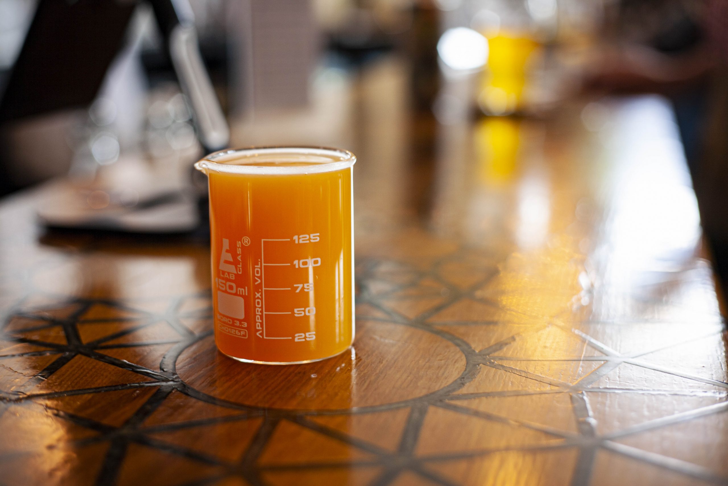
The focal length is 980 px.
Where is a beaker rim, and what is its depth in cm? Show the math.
Location: (272, 151)
Opposite edges: (194, 164), (356, 158)
Size in the image = sqrt((356 - 194)^2 + (164 - 158)^2) = 162 px
Real size ≈ 6.5 cm
Depth = focal length * real size / size in the image = 980 * 6.5 / 162 = 39.3 cm
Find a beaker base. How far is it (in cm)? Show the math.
Location: (285, 363)
Opposite edges: (220, 352), (350, 348)
Size in the image = sqrt((350 - 220)^2 + (352 - 348)^2) = 130 px
Real size ≈ 5.1 cm
Depth = focal length * real size / size in the image = 980 * 5.1 / 130 = 38.4 cm
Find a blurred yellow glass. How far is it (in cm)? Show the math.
Location: (506, 72)
Opposite edges: (496, 114), (516, 32)
Size in the image = sqrt((516 - 496)^2 + (114 - 32)^2) = 84 px
Real size ≈ 9.6 cm
Depth = focal length * real size / size in the image = 980 * 9.6 / 84 = 112.0 cm
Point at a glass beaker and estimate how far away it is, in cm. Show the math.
Location: (281, 252)
Opposite edges: (278, 147), (285, 363)
Size in the image = sqrt((285 - 278)^2 + (363 - 147)^2) = 216 px
Real size ≈ 8.4 cm
Depth = focal length * real size / size in the image = 980 * 8.4 / 216 = 38.1 cm
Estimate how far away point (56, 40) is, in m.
0.576
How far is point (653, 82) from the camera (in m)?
1.427
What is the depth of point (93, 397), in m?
0.362
